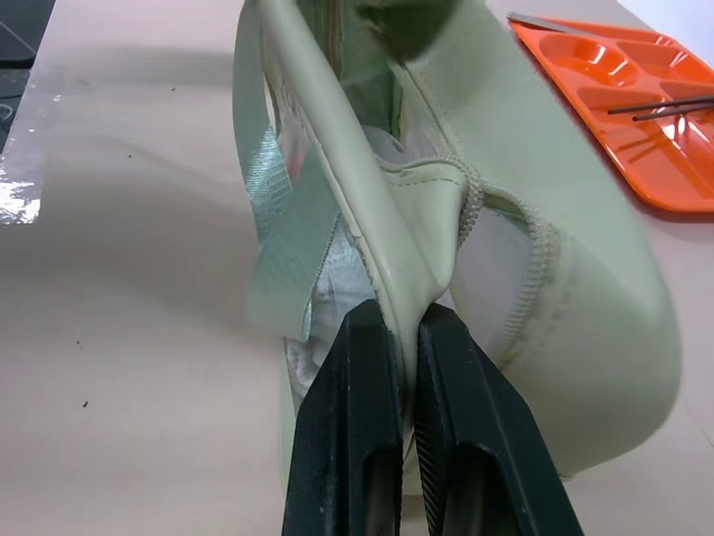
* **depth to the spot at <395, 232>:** 3 inches.
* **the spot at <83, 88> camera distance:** 14 inches.
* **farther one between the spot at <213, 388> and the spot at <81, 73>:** The spot at <81, 73>.
